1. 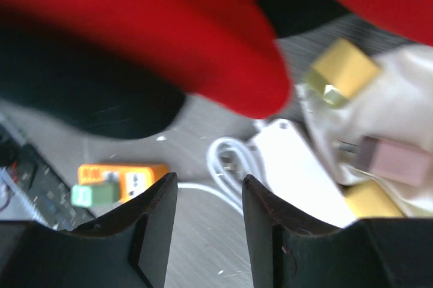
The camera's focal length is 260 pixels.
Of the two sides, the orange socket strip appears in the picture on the left.
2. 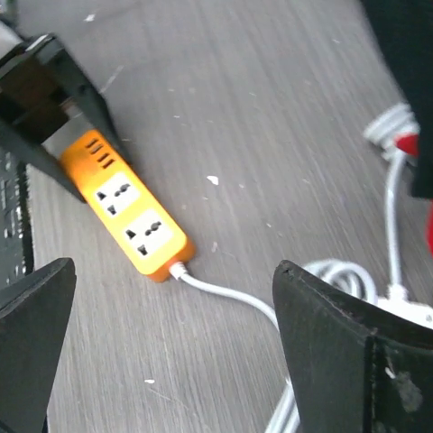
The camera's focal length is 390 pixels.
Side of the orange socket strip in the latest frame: left.
